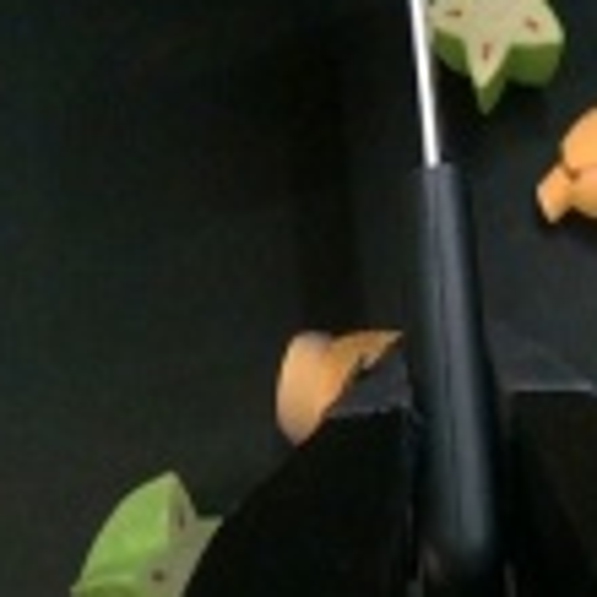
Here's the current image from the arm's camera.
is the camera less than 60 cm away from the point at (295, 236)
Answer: yes
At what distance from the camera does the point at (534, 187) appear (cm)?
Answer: 30.7
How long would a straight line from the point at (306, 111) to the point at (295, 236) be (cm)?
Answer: 4.1
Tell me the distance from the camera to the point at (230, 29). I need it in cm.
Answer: 36.1
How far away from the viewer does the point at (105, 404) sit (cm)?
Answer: 32.7
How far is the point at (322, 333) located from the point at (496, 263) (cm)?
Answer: 6.5
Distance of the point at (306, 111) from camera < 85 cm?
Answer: yes
